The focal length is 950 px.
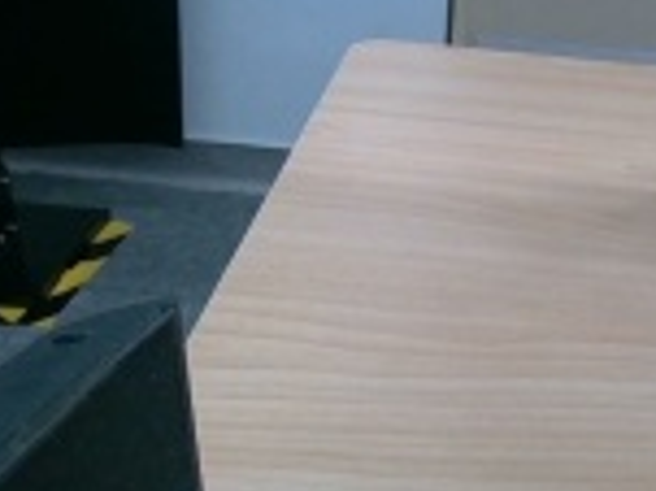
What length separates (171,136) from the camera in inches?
68.07

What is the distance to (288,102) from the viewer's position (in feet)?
5.871

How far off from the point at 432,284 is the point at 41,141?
1439 millimetres

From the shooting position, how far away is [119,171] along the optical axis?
6.626 feet

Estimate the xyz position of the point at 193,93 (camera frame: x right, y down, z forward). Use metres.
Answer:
(-0.232, -0.275, 1.818)

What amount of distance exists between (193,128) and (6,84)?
31.9cm

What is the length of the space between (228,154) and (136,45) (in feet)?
1.140

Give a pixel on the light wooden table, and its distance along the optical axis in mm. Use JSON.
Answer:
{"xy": [484, 471], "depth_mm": 289}

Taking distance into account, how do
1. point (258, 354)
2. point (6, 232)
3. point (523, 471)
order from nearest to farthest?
point (523, 471) → point (258, 354) → point (6, 232)

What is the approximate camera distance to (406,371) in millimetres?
338

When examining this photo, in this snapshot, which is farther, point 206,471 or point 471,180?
point 471,180

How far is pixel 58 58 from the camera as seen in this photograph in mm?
1659

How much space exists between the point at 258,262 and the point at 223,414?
103mm

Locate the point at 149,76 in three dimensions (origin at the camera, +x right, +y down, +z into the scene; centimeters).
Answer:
(-28.2, -28.0, 167.3)

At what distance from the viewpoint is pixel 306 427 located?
31.1cm

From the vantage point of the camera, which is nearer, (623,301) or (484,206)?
(623,301)

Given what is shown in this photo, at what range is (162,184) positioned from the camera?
196.7cm

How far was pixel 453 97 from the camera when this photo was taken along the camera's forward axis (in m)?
0.611
